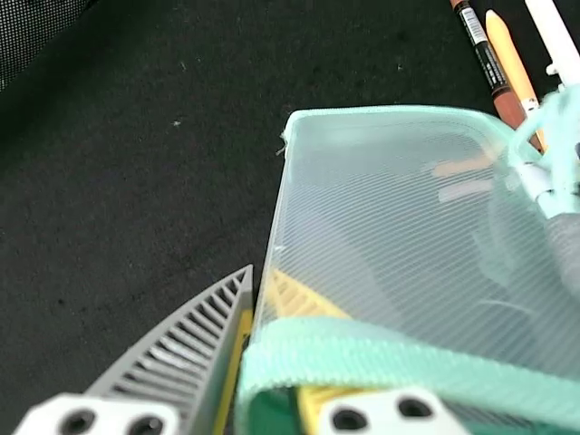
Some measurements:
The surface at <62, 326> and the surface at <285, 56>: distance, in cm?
26.8
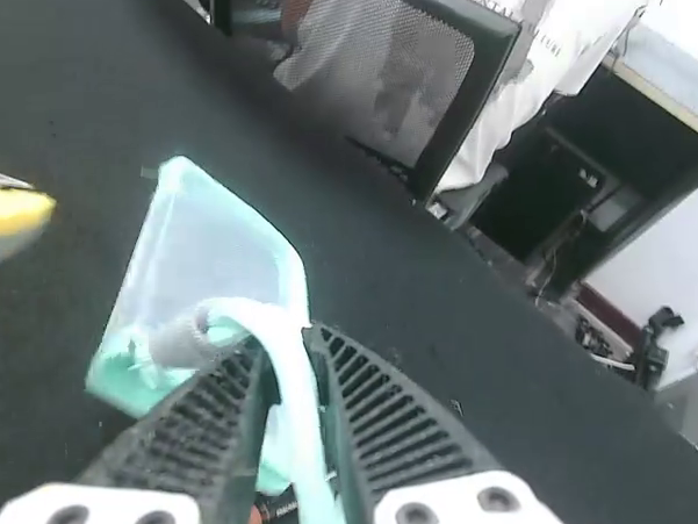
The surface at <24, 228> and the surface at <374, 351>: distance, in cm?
26.4
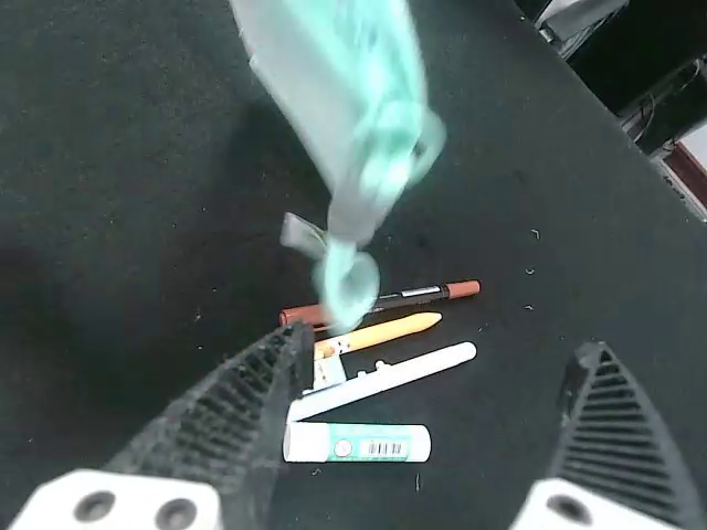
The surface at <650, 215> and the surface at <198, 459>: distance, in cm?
45.3
